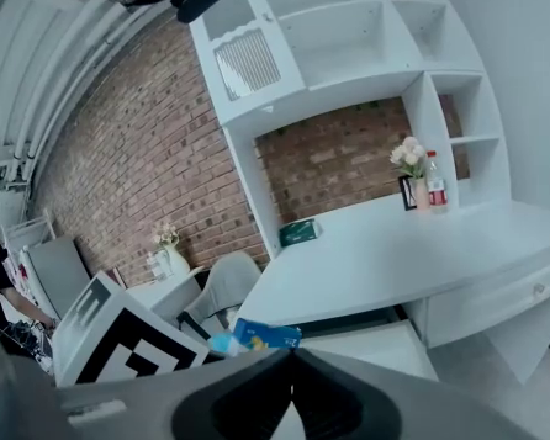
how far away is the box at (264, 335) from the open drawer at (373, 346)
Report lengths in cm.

32.9

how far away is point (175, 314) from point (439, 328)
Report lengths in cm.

103.3

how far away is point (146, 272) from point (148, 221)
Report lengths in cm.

44.2

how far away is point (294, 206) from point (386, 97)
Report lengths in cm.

67.5

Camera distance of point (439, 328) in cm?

24.1

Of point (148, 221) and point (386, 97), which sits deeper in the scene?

point (148, 221)

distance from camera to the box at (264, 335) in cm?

17.6

